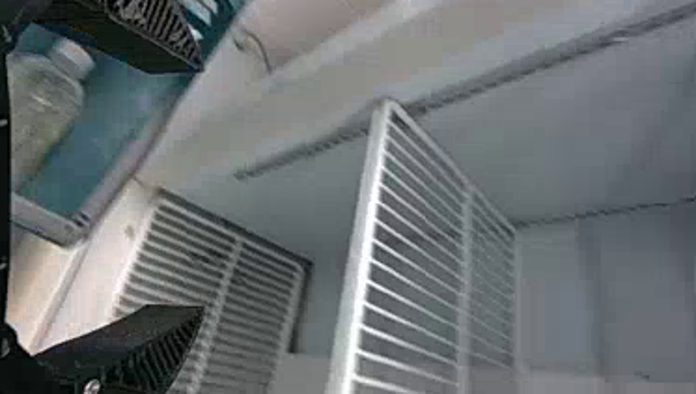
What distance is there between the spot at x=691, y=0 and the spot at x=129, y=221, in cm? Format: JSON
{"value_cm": 67.9}
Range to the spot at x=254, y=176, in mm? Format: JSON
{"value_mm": 569}
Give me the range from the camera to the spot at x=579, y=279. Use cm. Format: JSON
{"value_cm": 52.6}
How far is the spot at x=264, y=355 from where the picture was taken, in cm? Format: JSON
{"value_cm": 75.8}
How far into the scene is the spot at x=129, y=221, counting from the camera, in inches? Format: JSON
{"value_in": 24.2}
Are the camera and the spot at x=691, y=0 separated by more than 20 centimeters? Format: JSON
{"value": true}
